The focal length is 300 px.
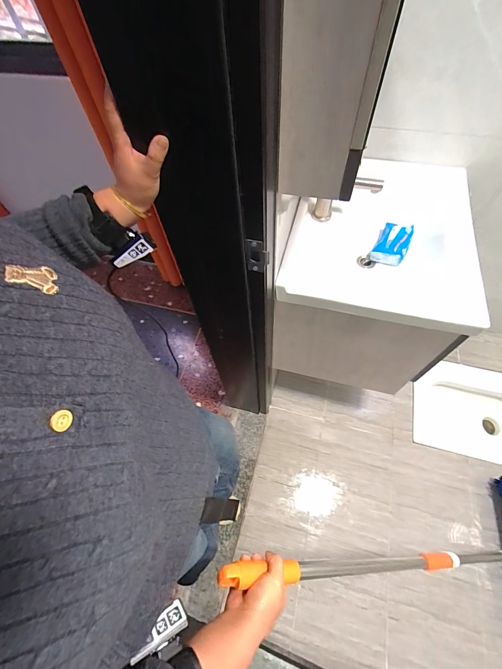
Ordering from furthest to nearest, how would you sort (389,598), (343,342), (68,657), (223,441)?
(389,598) → (343,342) → (223,441) → (68,657)

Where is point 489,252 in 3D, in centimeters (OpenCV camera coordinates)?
(93.7, -32.3, 116.9)

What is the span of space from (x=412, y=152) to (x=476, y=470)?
1.156 metres

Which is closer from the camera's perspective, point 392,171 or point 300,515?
point 392,171

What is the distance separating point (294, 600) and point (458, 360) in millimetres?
1168

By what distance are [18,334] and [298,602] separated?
1.229 meters

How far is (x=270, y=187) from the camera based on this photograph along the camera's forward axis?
0.483 metres

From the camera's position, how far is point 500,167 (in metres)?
0.881

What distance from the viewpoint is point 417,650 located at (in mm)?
906

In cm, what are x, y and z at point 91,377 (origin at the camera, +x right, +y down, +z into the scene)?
(-11.0, 3.0, 20.6)

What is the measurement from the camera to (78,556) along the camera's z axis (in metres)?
0.158

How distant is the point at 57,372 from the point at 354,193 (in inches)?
36.08

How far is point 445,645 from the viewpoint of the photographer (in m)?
0.907

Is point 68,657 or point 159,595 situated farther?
point 159,595

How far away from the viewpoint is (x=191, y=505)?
306mm

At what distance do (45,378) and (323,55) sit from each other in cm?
45.5

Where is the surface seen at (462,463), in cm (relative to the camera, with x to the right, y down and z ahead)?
(82.0, 49.9, 115.1)

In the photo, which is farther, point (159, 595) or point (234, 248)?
point (234, 248)

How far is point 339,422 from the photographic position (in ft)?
4.118

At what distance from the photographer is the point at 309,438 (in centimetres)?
123.3

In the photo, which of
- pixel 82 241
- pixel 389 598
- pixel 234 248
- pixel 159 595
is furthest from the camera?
pixel 389 598

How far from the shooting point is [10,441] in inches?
6.25

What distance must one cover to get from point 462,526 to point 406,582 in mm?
283
